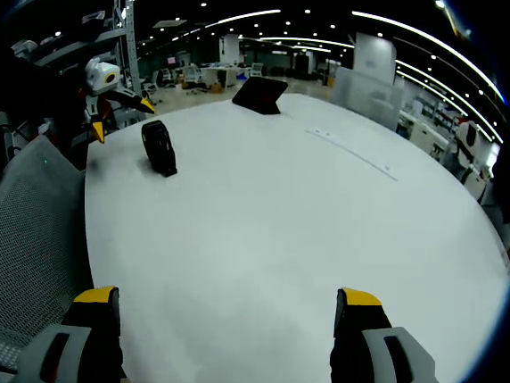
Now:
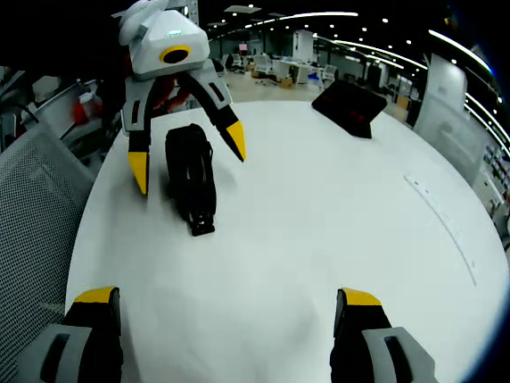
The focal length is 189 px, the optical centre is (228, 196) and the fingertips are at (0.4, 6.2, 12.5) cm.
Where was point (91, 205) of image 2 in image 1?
[88, 204]
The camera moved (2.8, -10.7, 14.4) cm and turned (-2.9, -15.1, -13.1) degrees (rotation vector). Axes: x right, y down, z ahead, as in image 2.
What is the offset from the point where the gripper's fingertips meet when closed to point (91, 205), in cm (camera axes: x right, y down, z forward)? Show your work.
Match in image 1: (88, 204)
Lens distortion: significant, but it mostly cancels in the depth
With the camera's turn undone = (88, 204) rotated by (2.9, 15.1, 13.1) degrees = (156, 172)
Disparity in x = 156 - 91 = 65 px
Pixels from centre = 156 - 228 = -72 px
Depth = (focal length × move right - pixels from centre × move ahead) / disparity = (189 × 2.8 - (-72) × 14.4) / 65 = (529.2 - (-1036.8)) / 65 = 1566 / 65 = 24.1 cm
Right of the camera ≈ -21.5 cm
Down from the camera ≈ 1.5 cm
From the fingertips = (right, down, depth) - fingertips = (-21.5, 1.5, 24.1) - (0.4, 6.2, 12.5) = (-21.9, -4.7, 11.6) cm
Between the fingers? no
